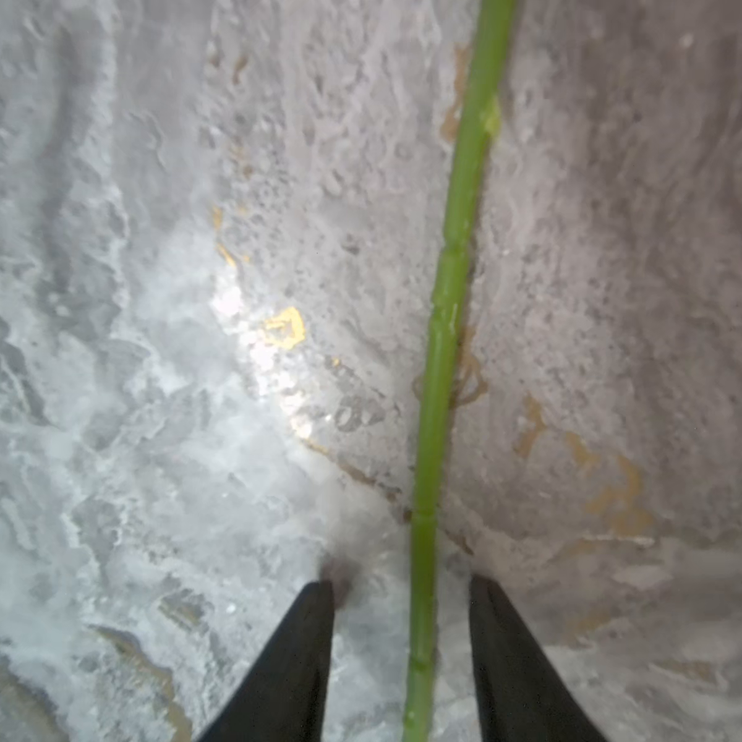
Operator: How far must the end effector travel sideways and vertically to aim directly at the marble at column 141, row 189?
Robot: To point right at the marble at column 141, row 189, I need to shift 0.049 m left and 0.081 m up.
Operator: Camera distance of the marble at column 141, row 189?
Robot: The distance from the camera to the marble at column 141, row 189 is 0.075 m.
